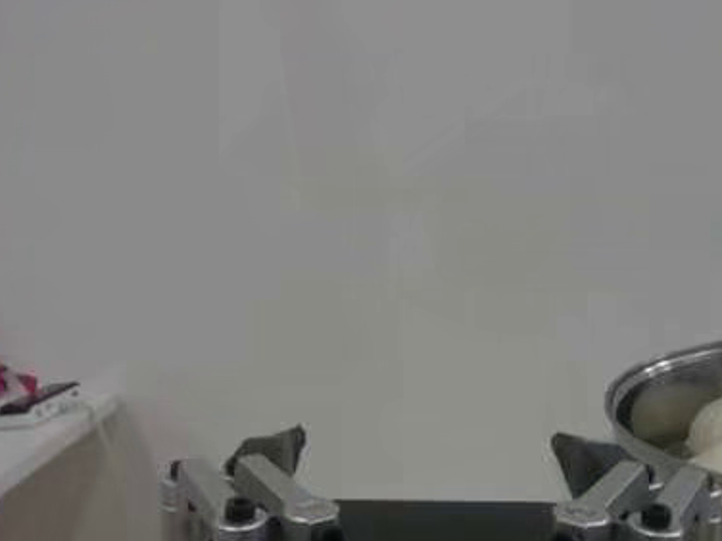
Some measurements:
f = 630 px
**Camera-to-point at (269, 71) range? I need it in mm.**
668 millimetres or so.

**Which of these two is further from the camera: the point at (187, 399), the point at (630, 25)?**
The farther one is the point at (187, 399).

**Need depth of the point at (448, 164) from the camera. I need it in mm.**
The camera is 660 millimetres from the point at (448, 164).

